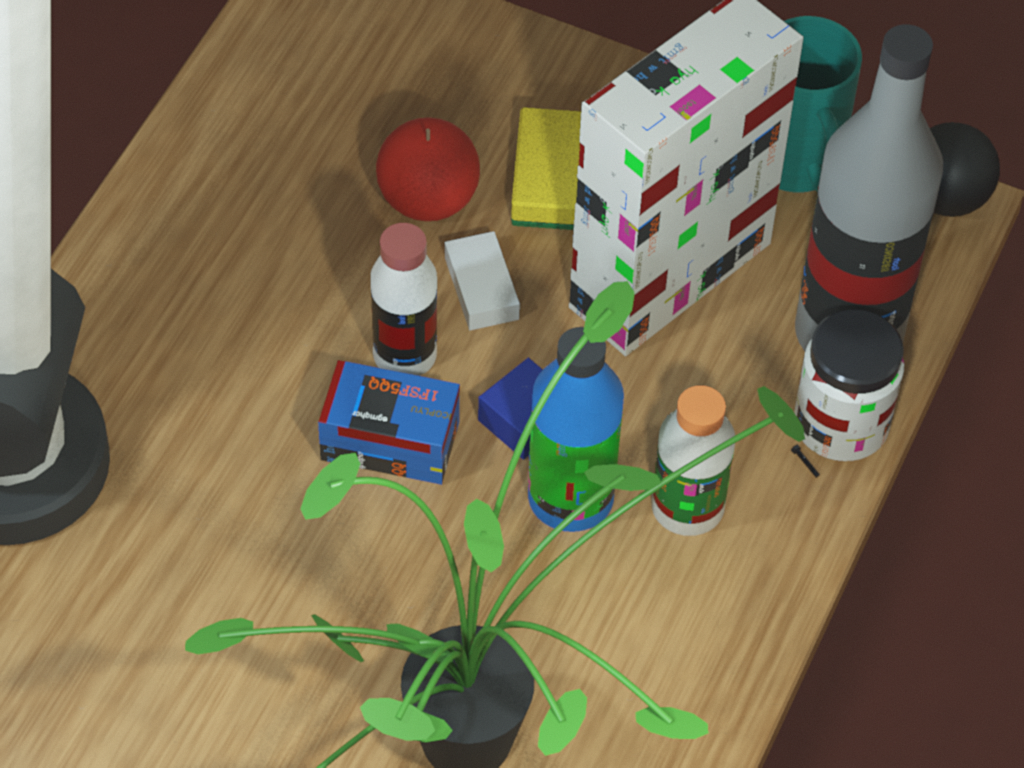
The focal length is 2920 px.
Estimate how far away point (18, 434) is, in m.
1.806
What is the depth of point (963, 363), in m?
3.135
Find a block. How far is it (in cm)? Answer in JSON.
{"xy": [481, 281], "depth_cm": 201.2}
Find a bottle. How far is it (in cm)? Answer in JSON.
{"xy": [404, 302], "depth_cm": 191.4}
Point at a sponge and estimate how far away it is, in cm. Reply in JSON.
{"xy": [546, 169], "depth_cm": 205.7}
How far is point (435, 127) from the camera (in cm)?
202.7
